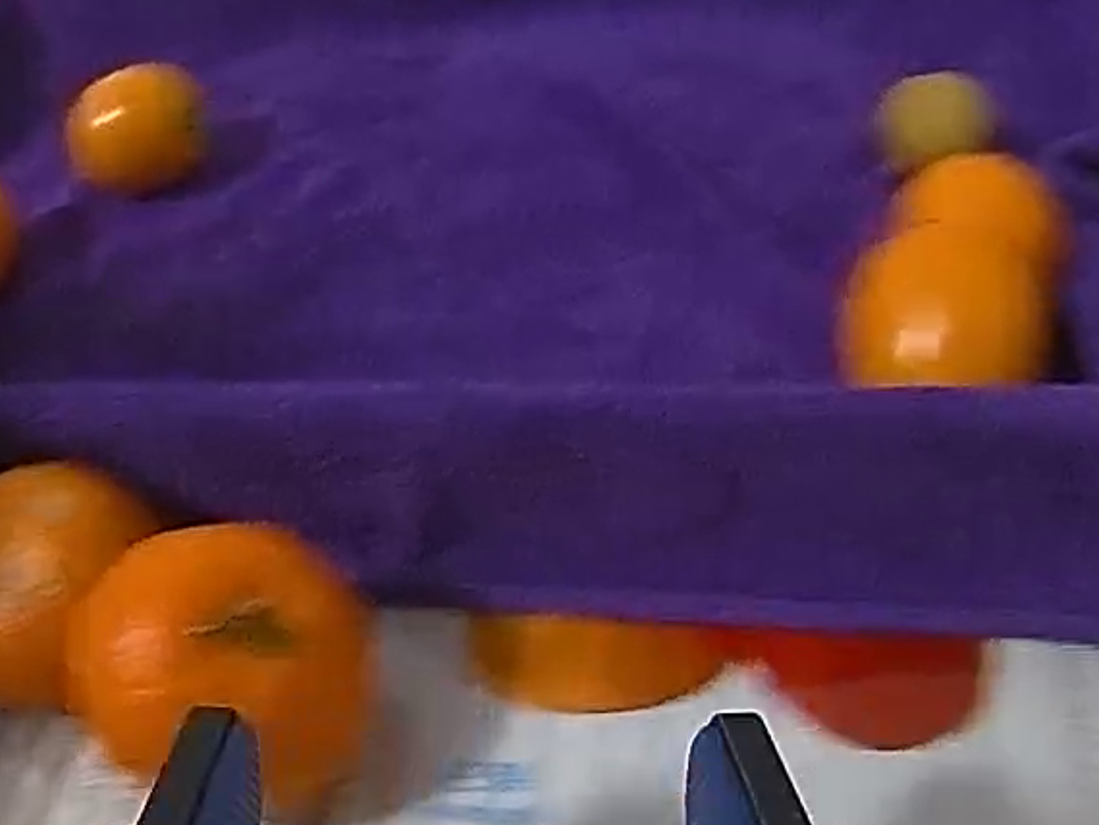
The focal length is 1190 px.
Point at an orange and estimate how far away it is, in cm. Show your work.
Location: (236, 619)
Opposite edges: (75, 613), (372, 699)
Size in pixels = √((372 − 75)² + (699 − 613)²) = 309 px
Actual size ≈ 4.4 cm
Depth = focal length × actual size ÷ size in pixels = 1190 × 4.4 ÷ 309 = 16.9 cm
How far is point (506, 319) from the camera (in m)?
0.23
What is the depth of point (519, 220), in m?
0.26
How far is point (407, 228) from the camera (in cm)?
26.3
